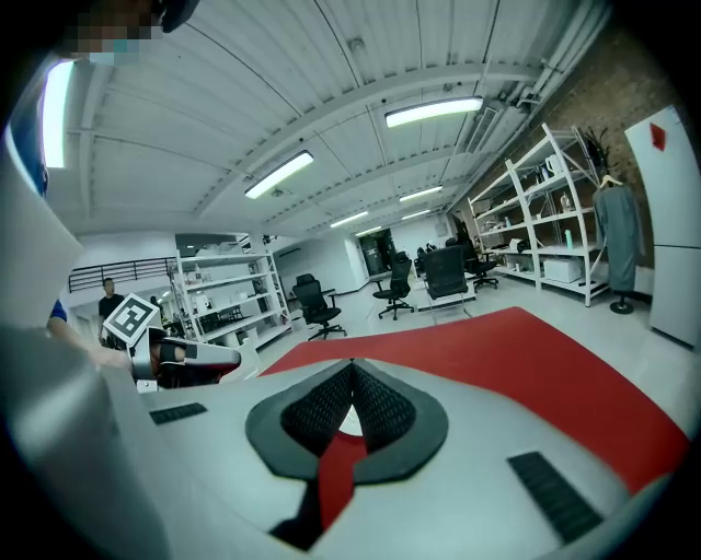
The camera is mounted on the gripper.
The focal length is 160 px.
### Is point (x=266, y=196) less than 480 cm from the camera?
yes

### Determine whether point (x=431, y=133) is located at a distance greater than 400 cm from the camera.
no

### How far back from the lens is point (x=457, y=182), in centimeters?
356.1

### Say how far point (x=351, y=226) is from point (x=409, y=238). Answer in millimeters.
1676

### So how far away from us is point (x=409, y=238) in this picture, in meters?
4.315

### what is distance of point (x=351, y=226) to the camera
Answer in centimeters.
466.3

